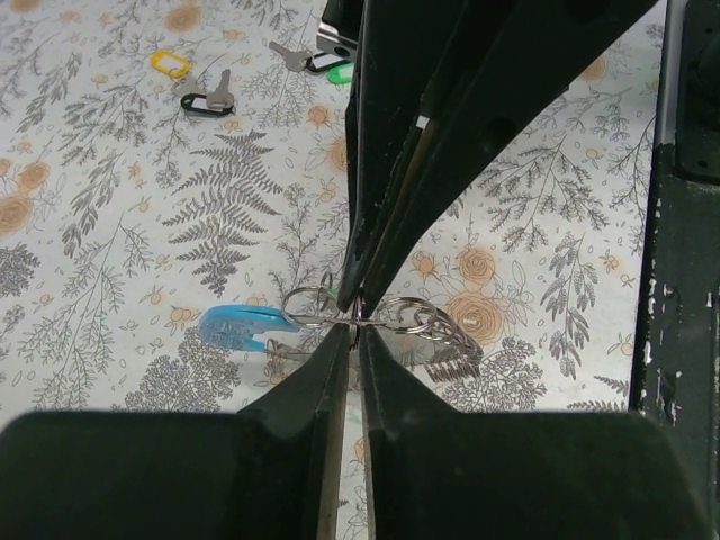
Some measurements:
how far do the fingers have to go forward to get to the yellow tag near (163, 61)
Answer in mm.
362 millimetres.

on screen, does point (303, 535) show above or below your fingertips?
Below.

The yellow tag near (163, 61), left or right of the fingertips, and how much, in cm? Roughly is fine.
Left by 19 centimetres.

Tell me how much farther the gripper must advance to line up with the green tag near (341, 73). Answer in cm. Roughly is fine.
32 centimetres.

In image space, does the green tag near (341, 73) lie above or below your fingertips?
Above.

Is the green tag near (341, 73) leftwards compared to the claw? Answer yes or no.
Yes.

